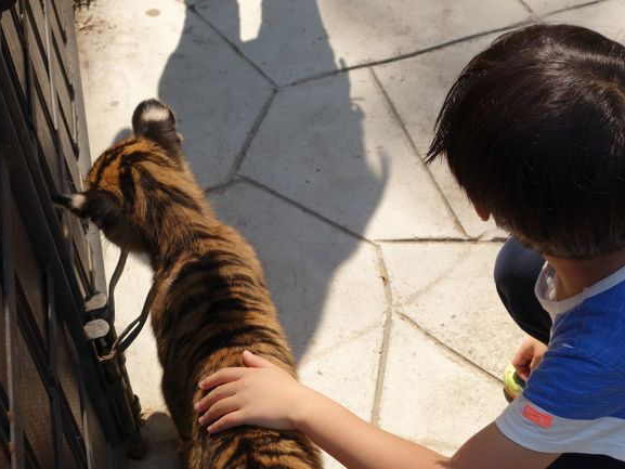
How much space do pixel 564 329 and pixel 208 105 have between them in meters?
3.01

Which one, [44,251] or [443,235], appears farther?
[443,235]

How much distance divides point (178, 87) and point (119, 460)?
231 centimetres

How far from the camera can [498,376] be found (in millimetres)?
3395

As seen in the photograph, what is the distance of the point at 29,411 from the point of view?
6.14 ft

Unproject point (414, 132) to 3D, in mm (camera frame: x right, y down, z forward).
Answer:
(563, -563, 4406)

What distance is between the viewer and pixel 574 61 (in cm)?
171

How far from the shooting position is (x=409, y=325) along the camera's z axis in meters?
3.56

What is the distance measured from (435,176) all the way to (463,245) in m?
0.49

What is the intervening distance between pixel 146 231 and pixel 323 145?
5.65ft

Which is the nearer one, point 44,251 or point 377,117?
point 44,251

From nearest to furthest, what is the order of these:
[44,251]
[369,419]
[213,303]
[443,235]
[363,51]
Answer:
[44,251] < [213,303] < [369,419] < [443,235] < [363,51]

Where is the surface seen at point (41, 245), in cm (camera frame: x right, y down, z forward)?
(-78, 3, 228)

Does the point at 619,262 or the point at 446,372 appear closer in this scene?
the point at 619,262

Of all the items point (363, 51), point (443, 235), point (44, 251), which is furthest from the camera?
point (363, 51)

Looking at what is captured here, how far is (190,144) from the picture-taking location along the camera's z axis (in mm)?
4289

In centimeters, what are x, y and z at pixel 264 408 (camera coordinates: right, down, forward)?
(-13, 48, 217)

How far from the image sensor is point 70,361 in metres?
2.53

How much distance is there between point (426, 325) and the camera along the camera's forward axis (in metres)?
3.56

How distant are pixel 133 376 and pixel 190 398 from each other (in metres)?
0.82

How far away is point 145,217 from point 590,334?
5.21 feet

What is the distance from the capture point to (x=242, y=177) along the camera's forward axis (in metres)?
4.14

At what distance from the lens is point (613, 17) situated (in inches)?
199
